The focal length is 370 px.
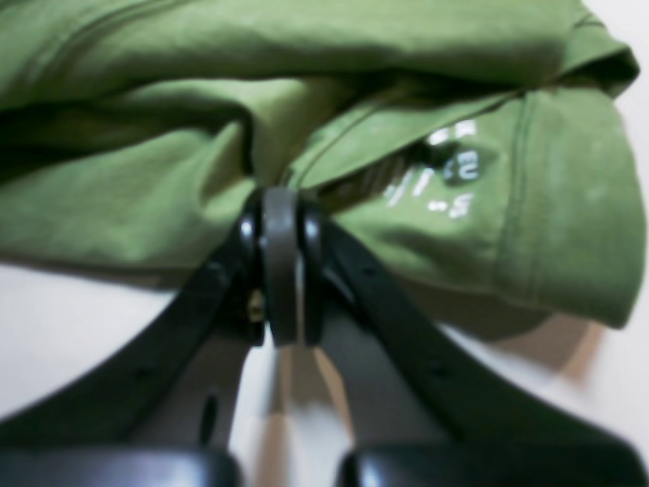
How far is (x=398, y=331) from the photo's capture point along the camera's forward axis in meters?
0.068

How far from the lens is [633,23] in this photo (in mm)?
161

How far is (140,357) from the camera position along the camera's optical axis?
0.192ft

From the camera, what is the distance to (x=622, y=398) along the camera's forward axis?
0.380 feet

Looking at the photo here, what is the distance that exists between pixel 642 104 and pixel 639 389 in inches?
4.10

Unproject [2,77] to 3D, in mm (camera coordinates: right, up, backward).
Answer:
(-112, 58, -119)

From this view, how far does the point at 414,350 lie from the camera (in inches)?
2.51

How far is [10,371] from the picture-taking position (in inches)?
4.97

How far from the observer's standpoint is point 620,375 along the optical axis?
4.64 inches

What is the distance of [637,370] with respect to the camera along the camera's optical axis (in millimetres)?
118

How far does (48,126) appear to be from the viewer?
0.439ft

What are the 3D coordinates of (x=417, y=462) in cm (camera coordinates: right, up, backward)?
(1.0, -2.3, -4.0)

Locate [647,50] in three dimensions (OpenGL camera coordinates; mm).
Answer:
(128, 77, -156)
